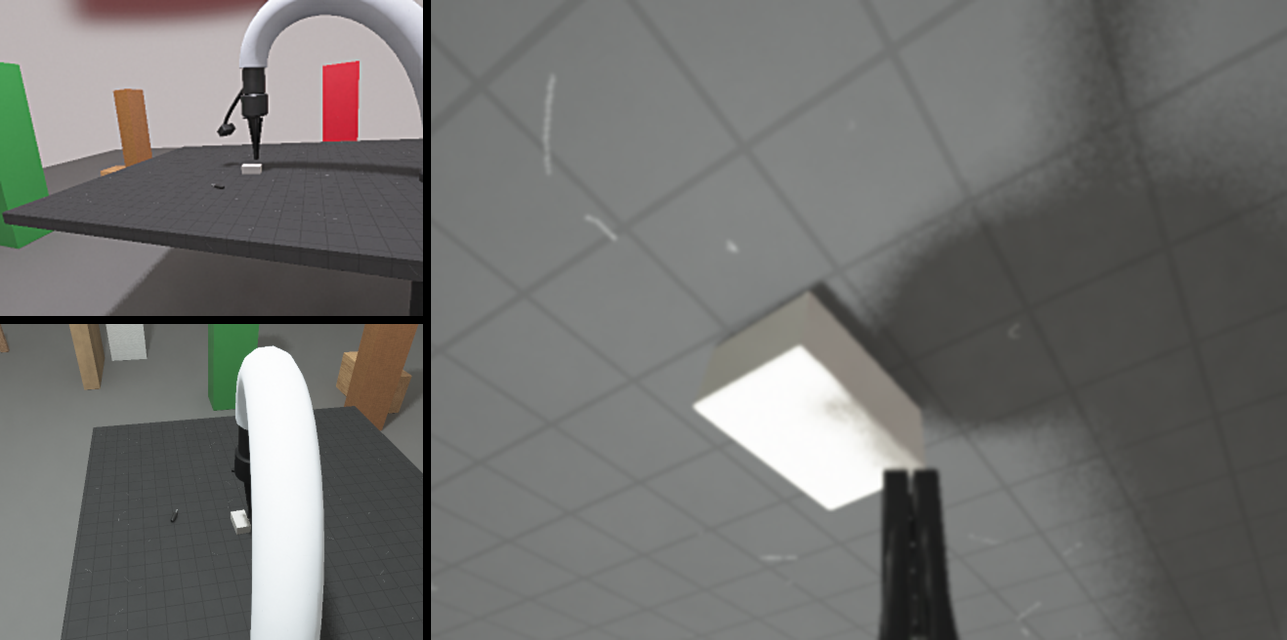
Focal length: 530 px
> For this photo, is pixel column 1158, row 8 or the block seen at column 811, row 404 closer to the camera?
pixel column 1158, row 8
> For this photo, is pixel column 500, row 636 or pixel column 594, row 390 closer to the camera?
pixel column 594, row 390
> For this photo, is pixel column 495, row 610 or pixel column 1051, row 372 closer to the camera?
pixel column 1051, row 372
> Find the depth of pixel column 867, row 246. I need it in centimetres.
12.3 cm
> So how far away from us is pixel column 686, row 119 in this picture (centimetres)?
10.7 cm
